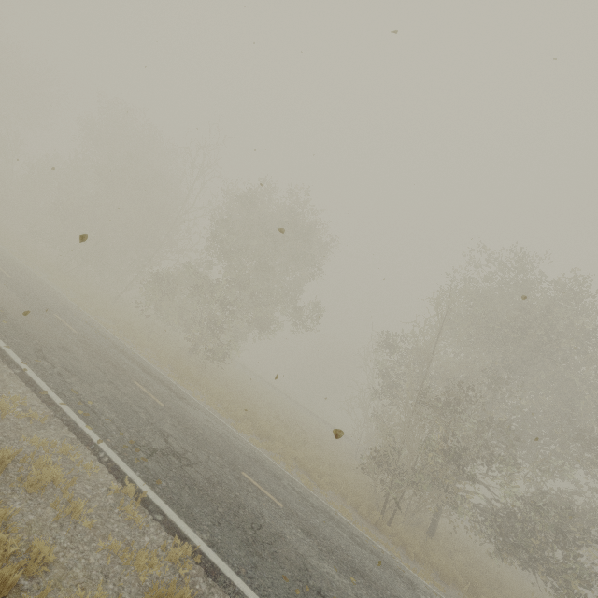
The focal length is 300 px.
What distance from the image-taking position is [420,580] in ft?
32.8

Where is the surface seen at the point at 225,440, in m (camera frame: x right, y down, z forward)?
(-2.64, 5.09, 10.74)

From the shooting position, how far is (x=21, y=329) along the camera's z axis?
9.06 m

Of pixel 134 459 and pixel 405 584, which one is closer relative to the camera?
pixel 134 459

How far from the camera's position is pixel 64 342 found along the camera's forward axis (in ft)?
32.9

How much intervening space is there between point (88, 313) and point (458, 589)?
2207cm

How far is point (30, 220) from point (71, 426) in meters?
31.4

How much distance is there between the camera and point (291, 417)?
82.3 ft

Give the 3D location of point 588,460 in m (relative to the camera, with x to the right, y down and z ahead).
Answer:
(13.17, 7.34, 13.62)

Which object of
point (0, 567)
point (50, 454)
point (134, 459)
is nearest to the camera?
point (0, 567)

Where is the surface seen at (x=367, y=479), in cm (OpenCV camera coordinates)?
(471, 1239, 2048)

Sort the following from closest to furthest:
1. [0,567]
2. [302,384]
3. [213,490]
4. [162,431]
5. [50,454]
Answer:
[0,567] < [50,454] < [213,490] < [162,431] < [302,384]

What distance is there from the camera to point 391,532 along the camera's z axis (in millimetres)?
13305

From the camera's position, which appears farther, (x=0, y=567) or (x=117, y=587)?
(x=117, y=587)

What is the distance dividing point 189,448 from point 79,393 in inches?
124

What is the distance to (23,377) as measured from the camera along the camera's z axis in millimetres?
6996

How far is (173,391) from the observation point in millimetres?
12422

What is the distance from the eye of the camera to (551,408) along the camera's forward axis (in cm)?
1588

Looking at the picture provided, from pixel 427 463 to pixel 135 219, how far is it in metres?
28.9

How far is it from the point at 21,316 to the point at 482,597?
809 inches

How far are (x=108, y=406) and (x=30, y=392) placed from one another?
1.72 meters

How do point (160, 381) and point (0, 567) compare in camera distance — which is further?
point (160, 381)

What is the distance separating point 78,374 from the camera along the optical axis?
8.55 metres
